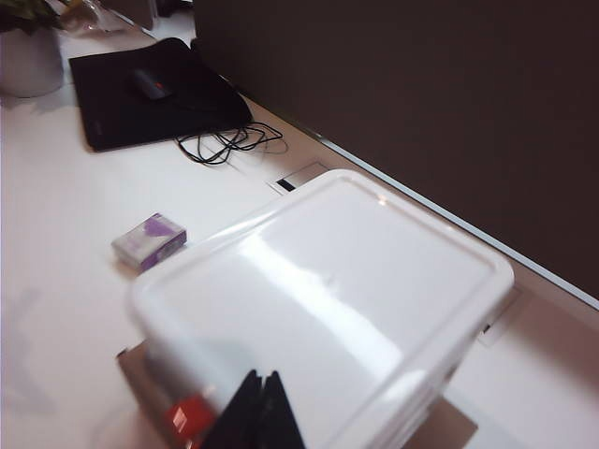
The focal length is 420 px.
the surface at (338, 84) distance from lens - 0.640 m
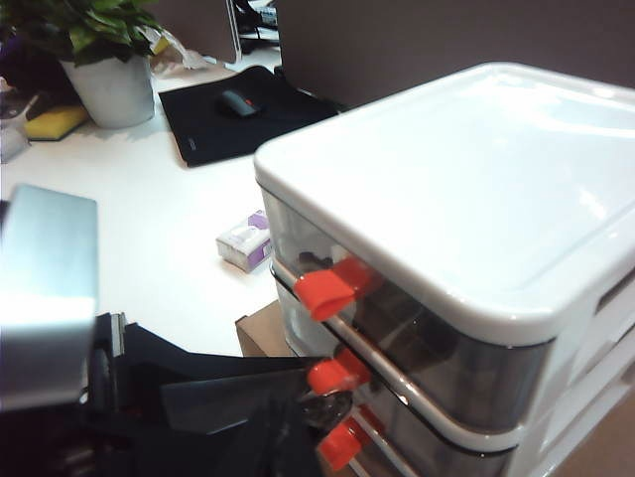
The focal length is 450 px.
the surface at (218, 276) distance from lens - 0.506 m
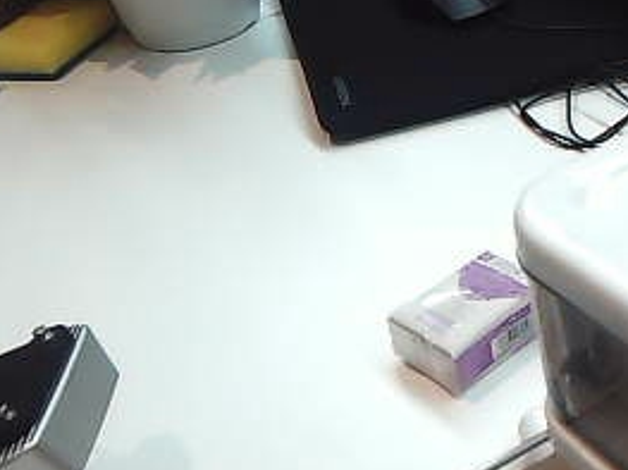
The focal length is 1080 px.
the surface at (165, 411) distance from lens - 0.582 m
